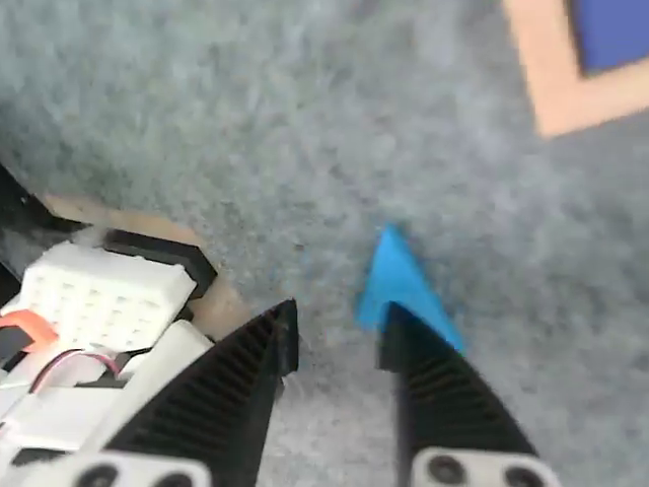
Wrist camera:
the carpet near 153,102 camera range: 4.9 inches
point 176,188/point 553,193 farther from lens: Point 176,188
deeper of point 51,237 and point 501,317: Point 51,237
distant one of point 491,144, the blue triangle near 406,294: The blue triangle near 406,294
